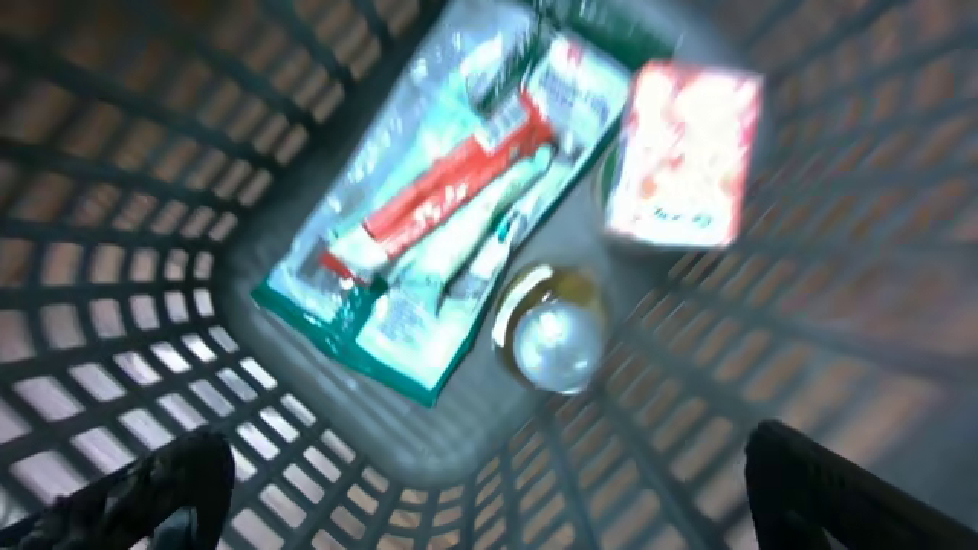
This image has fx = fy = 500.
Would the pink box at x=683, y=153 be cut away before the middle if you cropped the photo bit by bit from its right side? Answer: yes
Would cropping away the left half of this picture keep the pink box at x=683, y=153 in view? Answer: yes
